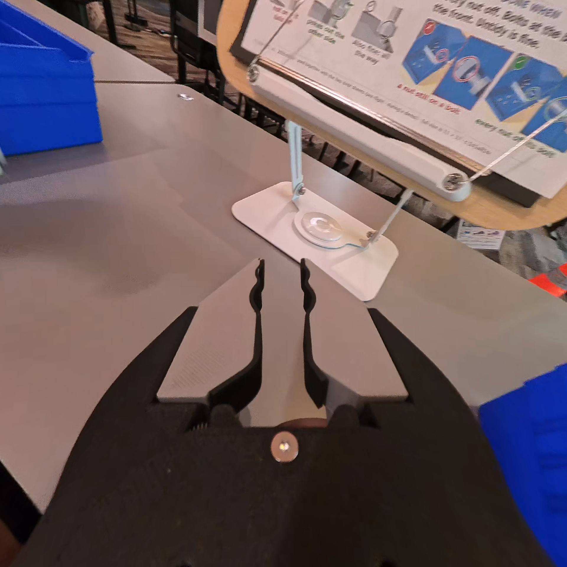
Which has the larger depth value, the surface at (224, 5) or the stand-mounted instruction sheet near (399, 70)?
The surface at (224, 5)

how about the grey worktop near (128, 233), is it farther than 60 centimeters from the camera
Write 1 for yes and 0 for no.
0

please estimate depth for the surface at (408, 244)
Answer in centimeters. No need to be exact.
40 centimeters

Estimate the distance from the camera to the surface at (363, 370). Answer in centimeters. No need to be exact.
7 centimeters

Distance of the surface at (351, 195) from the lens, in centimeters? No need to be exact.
46 centimeters

